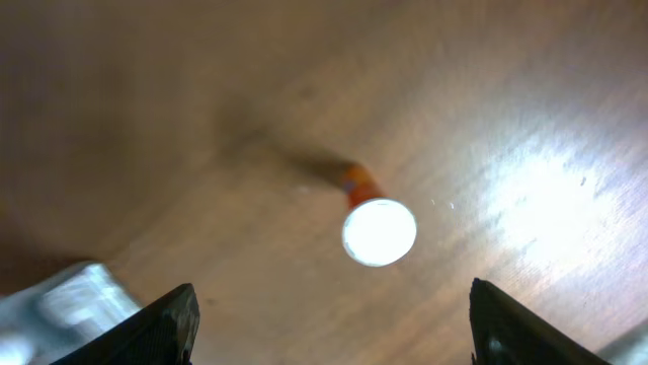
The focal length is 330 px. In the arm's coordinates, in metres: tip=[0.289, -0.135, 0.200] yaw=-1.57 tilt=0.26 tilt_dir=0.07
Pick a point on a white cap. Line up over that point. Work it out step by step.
White cap: at (379, 231)
Spot straight below the gripper: (326, 180)
Gap right in the image ≈ 0.028 m
Gap up in the image ≈ -0.001 m
Image right, in the arm's axes = (cos(yaw), sin(yaw)) = (cos(-1.57), sin(-1.57)) = (0.001, -1.000)
Image up, in the arm's axes = (-sin(yaw), cos(yaw)) = (1.000, 0.001)
Move = gap right · image right + gap up · image up = 0.028 · (0.001, -1.000) + (-0.001) · (1.000, 0.001) = (-0.001, -0.028) m
New position = tip + move = (0.289, -0.135) + (-0.001, -0.028) = (0.288, -0.163) m
Distance to move = √((-0.001)² + (-0.028)²) = 0.028 m
Already lined up (within 0.02 m)? 0.028 ≥ 0.02, so no
